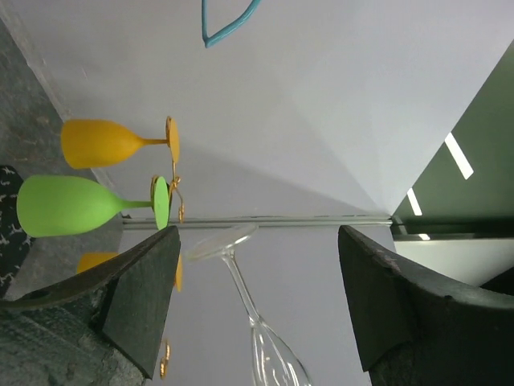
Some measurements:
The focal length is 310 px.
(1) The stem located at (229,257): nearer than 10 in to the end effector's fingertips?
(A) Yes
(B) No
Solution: A
